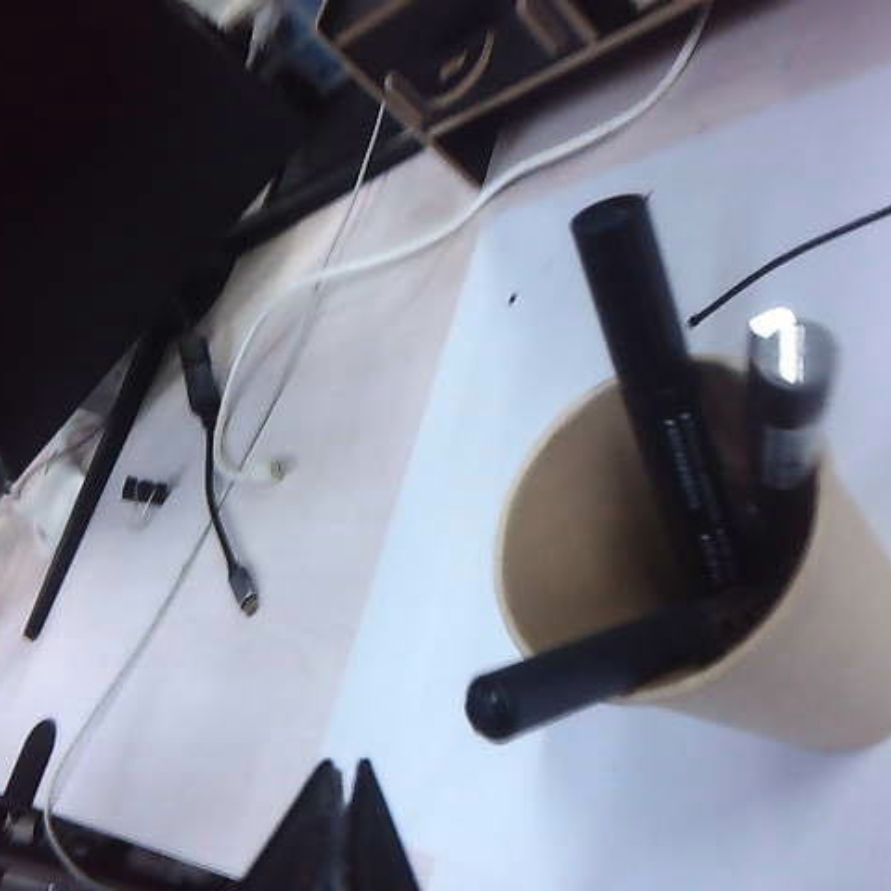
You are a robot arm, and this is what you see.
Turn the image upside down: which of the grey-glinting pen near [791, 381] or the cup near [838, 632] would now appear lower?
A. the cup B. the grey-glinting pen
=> B. the grey-glinting pen
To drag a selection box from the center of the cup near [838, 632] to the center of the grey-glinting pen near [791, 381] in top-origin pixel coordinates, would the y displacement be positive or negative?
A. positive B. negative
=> B. negative
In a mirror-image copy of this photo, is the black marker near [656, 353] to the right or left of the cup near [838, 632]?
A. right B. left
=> A. right
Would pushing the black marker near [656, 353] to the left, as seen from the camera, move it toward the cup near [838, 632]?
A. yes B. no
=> B. no
